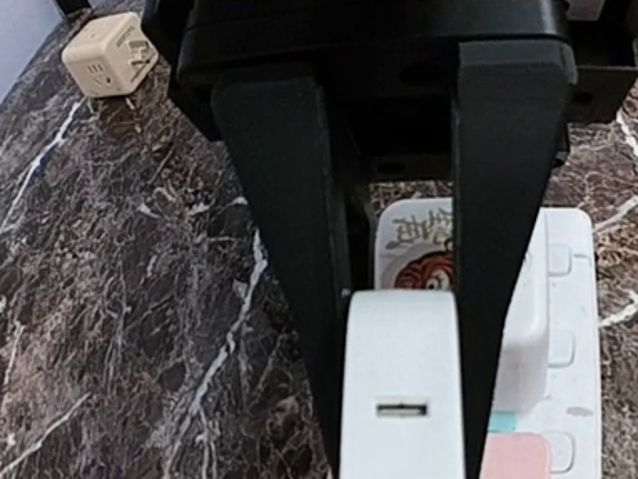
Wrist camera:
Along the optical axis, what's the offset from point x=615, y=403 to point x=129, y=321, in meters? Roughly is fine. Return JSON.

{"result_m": 0.11}

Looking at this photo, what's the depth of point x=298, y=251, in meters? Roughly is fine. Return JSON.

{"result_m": 0.10}

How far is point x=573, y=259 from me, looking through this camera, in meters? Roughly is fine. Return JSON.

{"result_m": 0.23}

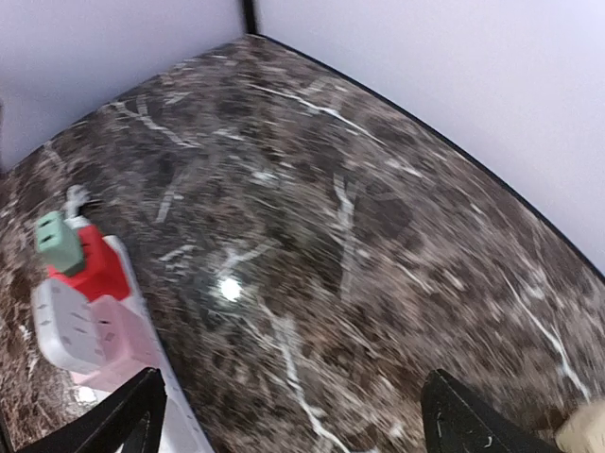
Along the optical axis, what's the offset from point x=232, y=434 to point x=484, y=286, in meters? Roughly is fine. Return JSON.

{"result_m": 0.06}

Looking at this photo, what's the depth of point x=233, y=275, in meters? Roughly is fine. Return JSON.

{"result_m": 0.33}

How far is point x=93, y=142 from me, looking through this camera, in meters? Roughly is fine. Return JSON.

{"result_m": 0.48}

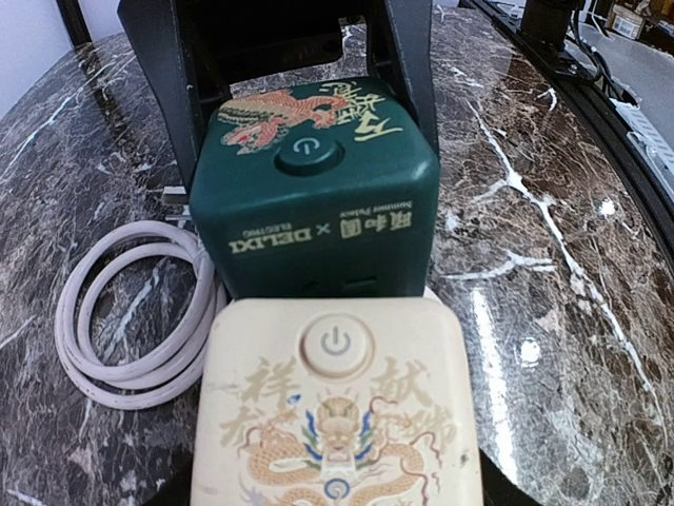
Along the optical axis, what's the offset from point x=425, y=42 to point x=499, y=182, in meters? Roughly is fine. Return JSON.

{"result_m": 0.14}

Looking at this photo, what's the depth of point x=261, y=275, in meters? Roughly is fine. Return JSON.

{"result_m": 0.08}

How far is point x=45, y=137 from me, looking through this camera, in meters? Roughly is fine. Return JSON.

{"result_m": 0.29}

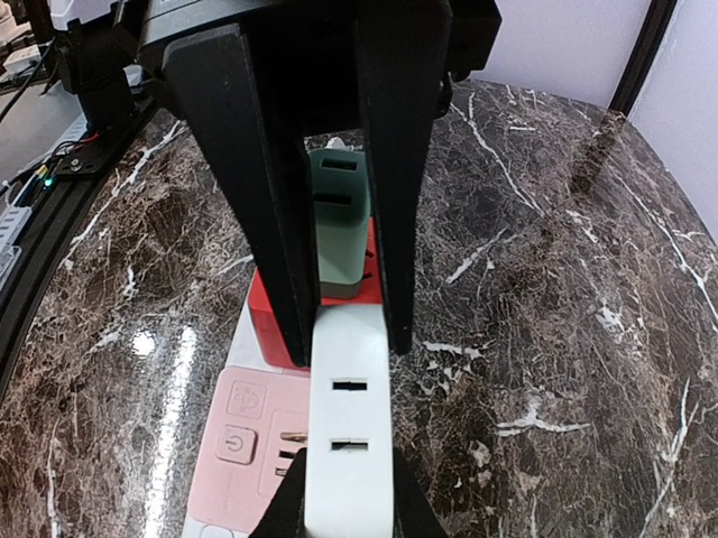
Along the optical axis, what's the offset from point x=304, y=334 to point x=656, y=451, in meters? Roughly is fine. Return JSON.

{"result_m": 0.10}

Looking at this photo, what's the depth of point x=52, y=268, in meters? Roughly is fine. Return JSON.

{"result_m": 0.26}

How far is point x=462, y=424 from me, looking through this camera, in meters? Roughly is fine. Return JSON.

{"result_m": 0.21}

